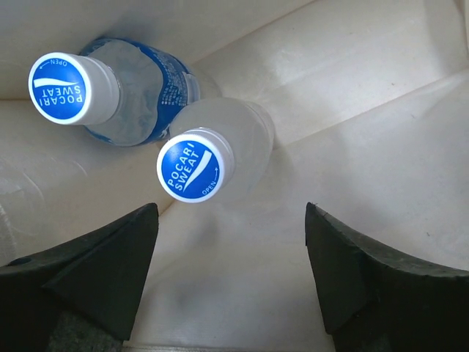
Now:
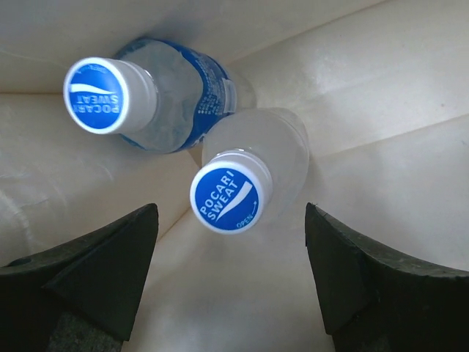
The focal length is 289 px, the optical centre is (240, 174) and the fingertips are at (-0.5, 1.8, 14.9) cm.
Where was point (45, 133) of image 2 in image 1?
[14, 132]
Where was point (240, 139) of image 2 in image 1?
[200, 120]
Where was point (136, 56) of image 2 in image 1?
[96, 53]
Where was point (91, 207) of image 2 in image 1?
[68, 199]
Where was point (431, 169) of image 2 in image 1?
[389, 144]
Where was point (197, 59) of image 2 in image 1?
[155, 53]
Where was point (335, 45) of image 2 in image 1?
[289, 37]
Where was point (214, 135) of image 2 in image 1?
[177, 120]
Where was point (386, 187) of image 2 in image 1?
[349, 165]
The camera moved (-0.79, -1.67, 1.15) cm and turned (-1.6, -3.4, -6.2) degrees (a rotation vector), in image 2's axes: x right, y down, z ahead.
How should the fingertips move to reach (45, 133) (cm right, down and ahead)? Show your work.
In image 1: (14, 132)
Lens distortion: small
Without the rotation = (14, 132) rotated by (1.6, 3.4, 6.2) degrees = (45, 103)
Shift in y = 103 - 133 = -30 px
Pixels from centre = 103 - 174 = -71 px
Depth = (focal length * move down - pixels from centre * move ahead) / shift = (289 * (-1.67) - (-71) * 1.15) / (-30) = (-482.63 - (-81.65)) / (-30) = -400.98 / (-30) = 13.4 cm
Right of the camera: about -9.2 cm
Down from the camera: about -1.9 cm
Offset = (right, down, depth) - fingertips = (-9.2, -1.9, 13.4) - (-0.5, 1.8, 14.9) = (-8.7, -3.7, -1.5) cm
Between the fingers? no
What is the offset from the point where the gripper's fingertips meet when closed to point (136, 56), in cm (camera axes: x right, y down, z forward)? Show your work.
In image 1: (96, 53)
Lens distortion: small
Without the rotation = (96, 53) rotated by (1.6, 3.4, 6.2) degrees = (129, 33)
Shift in y = 33 - 56 = -23 px
Pixels from centre = 33 - 174 = -141 px
Depth = (focal length * move down - pixels from centre * move ahead) / shift = (289 * (-1.67) - (-141) * 1.15) / (-23) = (-482.63 - (-162.15)) / (-23) = -320.48 / (-23) = 13.9 cm
Right of the camera = (x - centre x) * depth / focal length = (136 - 240) * 13.9 / 289 = -5.0 cm
Down from the camera = (y - centre y) * depth / focal length = (56 - 174) * 13.9 / 289 = -5.7 cm
Offset = (right, down, depth) - fingertips = (-5.0, -5.7, 13.9) - (-0.5, 1.8, 14.9) = (-4.5, -7.5, -1.0) cm
Between the fingers? no
